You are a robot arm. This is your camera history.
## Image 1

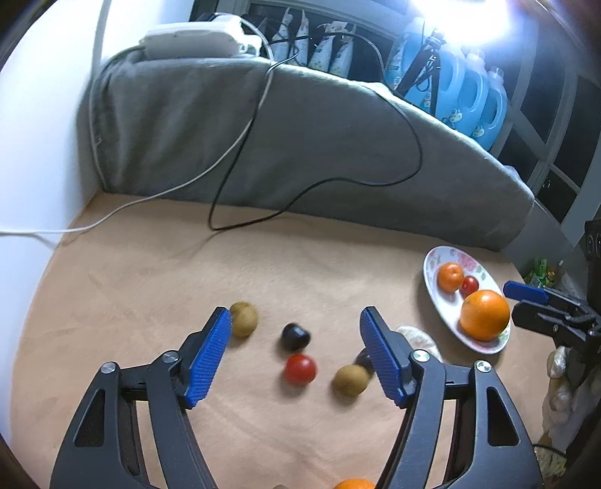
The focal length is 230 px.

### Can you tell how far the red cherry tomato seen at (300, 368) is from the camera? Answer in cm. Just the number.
16

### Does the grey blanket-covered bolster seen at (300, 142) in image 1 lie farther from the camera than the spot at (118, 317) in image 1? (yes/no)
Yes

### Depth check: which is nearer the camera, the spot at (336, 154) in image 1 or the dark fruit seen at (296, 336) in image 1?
dark fruit seen at (296, 336) in image 1

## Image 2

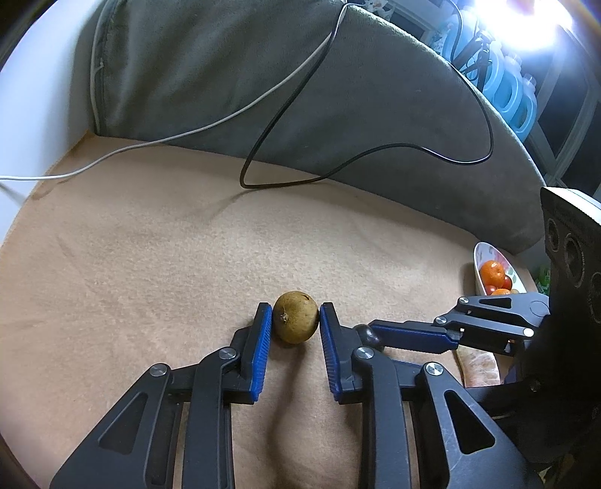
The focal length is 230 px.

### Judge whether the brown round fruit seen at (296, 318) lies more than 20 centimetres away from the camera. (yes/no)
No

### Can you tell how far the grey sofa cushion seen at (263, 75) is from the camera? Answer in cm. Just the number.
16

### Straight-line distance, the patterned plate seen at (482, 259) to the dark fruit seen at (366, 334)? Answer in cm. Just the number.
24

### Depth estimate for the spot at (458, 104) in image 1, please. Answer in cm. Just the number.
41

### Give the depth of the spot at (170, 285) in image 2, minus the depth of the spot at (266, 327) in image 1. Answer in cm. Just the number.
-8

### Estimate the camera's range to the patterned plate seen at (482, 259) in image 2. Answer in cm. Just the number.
24

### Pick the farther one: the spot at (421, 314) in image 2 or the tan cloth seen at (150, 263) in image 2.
spot at (421, 314) in image 2

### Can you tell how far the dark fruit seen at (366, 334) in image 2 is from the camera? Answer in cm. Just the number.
12

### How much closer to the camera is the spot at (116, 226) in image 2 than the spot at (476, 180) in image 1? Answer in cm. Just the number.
16

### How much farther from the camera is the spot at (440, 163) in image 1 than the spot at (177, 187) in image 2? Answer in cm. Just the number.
10

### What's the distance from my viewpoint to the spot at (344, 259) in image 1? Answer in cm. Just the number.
28

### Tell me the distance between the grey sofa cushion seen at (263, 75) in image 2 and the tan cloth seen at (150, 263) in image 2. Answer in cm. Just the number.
18

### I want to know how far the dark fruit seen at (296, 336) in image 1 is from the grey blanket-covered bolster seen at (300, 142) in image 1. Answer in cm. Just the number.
21

